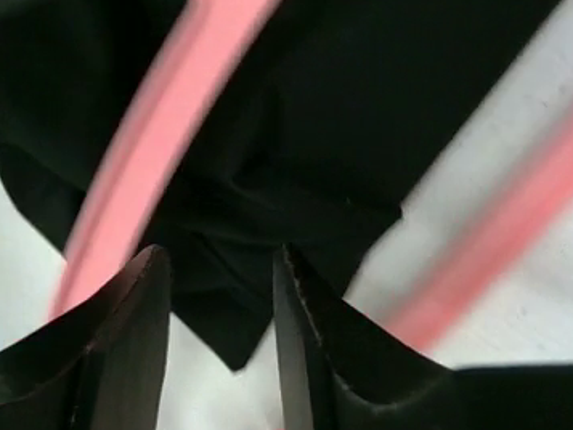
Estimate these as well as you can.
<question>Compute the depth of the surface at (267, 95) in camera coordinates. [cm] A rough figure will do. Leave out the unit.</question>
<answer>21</answer>
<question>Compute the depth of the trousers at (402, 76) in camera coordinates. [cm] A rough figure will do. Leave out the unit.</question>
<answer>20</answer>
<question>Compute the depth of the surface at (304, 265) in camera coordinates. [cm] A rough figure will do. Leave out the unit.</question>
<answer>13</answer>
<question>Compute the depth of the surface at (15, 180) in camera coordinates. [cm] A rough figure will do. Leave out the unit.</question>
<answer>26</answer>
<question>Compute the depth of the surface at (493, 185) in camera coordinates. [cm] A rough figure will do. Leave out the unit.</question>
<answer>21</answer>
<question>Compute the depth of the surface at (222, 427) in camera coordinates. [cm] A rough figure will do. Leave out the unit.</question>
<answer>27</answer>
